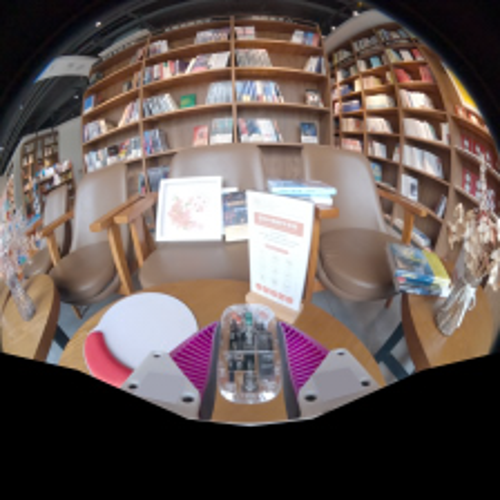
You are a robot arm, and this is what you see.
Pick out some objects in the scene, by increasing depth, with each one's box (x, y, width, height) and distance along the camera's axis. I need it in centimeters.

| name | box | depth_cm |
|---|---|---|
| white sign board | [248, 192, 67, 118] | 28.5 |
| round wooden side table | [60, 279, 326, 145] | 39.4 |
| book | [268, 179, 69, 17] | 61.4 |
| brown leather chair | [301, 145, 125, 156] | 63.8 |
| book | [223, 192, 25, 49] | 82.3 |
| white picture frame | [156, 176, 67, 65] | 83.5 |
| brown leather chair | [114, 145, 152, 143] | 86.2 |
| book | [181, 94, 15, 15] | 142.0 |
| book | [299, 123, 20, 20] | 157.6 |
| book | [192, 125, 16, 22] | 168.3 |

